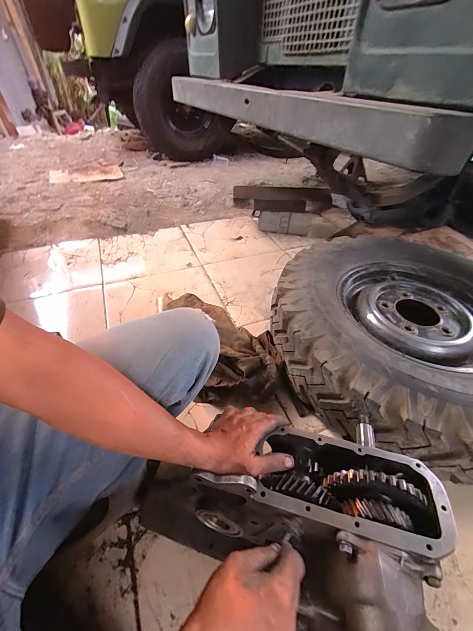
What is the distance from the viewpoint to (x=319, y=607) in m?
0.36

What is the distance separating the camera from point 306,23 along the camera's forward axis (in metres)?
0.98

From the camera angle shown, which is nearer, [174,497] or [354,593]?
[354,593]

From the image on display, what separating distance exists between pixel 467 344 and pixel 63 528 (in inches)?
34.31

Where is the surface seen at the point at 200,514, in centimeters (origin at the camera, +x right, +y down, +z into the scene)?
(-5.5, 30.5, 42.1)

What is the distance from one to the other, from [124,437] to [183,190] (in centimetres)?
181.8

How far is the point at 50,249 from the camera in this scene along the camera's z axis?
4.076 ft

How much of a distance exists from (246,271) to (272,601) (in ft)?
3.31

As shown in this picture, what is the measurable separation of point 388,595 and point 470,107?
83.9 cm

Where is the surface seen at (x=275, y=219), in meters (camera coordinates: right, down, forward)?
(0.192, -0.471, 1.348)

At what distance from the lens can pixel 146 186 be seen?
1.89m

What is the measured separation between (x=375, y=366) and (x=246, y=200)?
0.99 m

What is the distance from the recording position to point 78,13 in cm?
177.4

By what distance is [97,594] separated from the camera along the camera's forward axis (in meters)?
0.46

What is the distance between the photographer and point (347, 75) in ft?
2.50

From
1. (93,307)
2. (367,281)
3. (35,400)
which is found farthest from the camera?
(93,307)

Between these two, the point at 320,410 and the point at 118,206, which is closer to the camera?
the point at 320,410

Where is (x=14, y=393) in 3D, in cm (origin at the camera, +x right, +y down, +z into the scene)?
(-21.5, 7.5, 26.6)

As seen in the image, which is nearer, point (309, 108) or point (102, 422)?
point (102, 422)

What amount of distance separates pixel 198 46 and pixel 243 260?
112.3 cm

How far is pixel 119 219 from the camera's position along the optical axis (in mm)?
1423

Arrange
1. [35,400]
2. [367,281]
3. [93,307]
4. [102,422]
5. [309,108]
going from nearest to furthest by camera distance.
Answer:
[35,400] < [102,422] < [309,108] < [367,281] < [93,307]

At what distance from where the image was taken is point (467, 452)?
490 mm
